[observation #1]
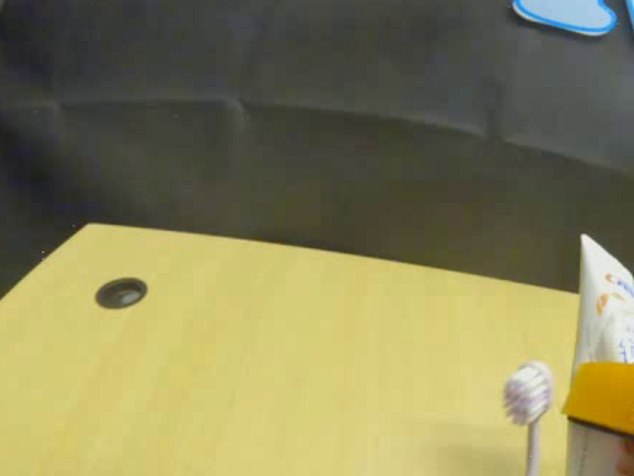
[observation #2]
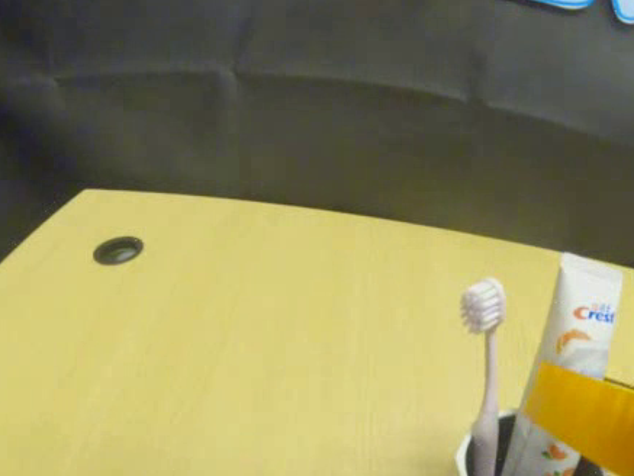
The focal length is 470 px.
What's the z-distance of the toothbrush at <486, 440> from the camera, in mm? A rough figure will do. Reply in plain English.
About 178 mm from the camera.
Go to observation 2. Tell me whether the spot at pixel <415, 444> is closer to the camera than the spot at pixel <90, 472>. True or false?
false
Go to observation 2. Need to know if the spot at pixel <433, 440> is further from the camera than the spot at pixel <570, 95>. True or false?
false
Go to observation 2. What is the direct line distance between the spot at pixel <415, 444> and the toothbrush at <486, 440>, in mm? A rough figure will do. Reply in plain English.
Roughly 147 mm in a straight line.
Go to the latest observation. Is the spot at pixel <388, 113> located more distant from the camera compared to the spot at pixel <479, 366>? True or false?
true
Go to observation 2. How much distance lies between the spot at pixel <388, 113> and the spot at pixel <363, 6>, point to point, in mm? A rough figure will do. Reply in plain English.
170 mm or so.
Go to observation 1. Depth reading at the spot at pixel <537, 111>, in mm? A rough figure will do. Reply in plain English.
Depth: 495 mm.
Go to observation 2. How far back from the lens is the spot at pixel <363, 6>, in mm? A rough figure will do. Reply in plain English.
I'd say 520 mm.
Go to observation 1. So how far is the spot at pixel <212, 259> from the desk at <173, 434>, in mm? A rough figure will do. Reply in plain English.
The distance is about 307 mm.
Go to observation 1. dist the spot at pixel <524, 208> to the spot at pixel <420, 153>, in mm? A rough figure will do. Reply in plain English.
That's roughly 153 mm.
